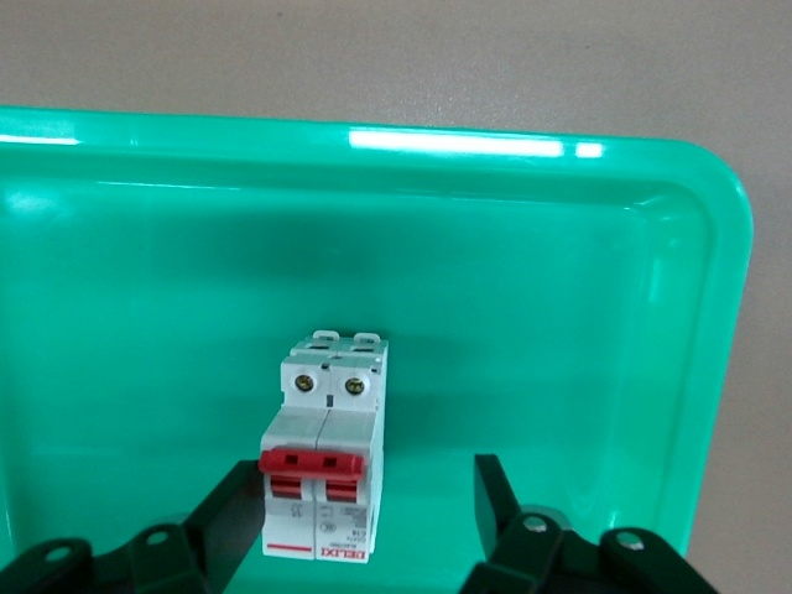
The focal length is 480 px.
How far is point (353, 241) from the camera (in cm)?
20.0
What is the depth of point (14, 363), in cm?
21.1
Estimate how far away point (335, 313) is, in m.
0.207
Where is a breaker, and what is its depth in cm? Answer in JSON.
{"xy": [326, 447], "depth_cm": 15.2}
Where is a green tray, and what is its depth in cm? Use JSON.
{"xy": [594, 323], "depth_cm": 20.9}
